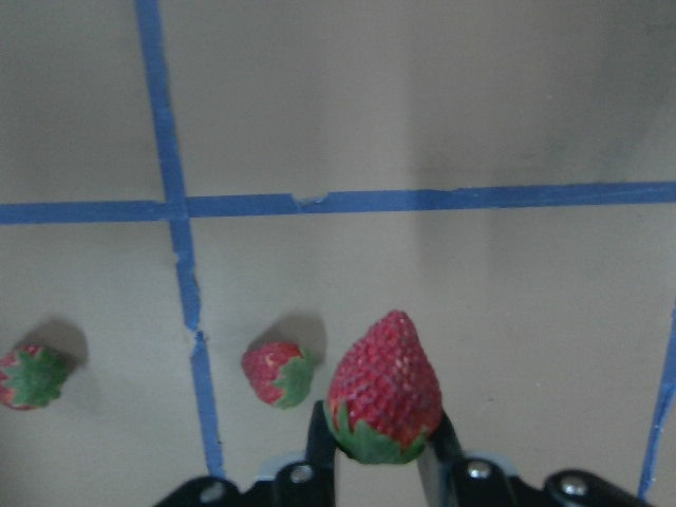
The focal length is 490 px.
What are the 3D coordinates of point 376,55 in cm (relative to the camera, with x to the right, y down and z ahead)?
(1.5, -8.4, 20.5)

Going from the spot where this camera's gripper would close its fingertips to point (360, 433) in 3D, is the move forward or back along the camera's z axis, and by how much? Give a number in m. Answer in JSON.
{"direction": "back", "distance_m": 0.036}

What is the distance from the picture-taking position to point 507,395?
254mm

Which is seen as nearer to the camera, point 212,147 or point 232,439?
point 212,147

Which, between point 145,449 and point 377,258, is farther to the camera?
point 145,449

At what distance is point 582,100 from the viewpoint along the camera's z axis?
0.209 metres

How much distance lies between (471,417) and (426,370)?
0.459 ft

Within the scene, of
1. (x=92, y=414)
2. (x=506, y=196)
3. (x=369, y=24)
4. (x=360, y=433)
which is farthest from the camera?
(x=92, y=414)

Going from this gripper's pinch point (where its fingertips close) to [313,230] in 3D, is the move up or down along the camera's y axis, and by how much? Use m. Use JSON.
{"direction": "up", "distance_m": 0.069}

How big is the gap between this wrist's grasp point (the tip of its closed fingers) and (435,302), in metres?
0.092

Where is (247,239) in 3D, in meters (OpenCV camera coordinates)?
(-0.043, -0.008, 0.230)

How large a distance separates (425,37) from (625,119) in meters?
0.094

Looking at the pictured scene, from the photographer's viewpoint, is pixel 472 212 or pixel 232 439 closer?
pixel 472 212

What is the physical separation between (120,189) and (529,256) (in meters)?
0.192

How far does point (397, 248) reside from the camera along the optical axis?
0.231m

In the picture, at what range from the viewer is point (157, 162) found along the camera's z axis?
0.220 metres

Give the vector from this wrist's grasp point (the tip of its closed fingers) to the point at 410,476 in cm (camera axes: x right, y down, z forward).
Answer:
(2.7, 6.5, 11.1)

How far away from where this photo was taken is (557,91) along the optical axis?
20.8 centimetres

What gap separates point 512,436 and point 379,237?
0.437 ft

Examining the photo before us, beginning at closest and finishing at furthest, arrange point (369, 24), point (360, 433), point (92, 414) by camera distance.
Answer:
point (360, 433)
point (369, 24)
point (92, 414)

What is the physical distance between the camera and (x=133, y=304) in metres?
0.242

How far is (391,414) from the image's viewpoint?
0.411ft

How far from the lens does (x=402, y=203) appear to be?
224 mm

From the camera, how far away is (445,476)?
11.9 centimetres

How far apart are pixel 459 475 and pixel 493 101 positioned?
157 millimetres

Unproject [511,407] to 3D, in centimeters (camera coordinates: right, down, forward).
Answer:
(9.0, 7.9, 25.6)
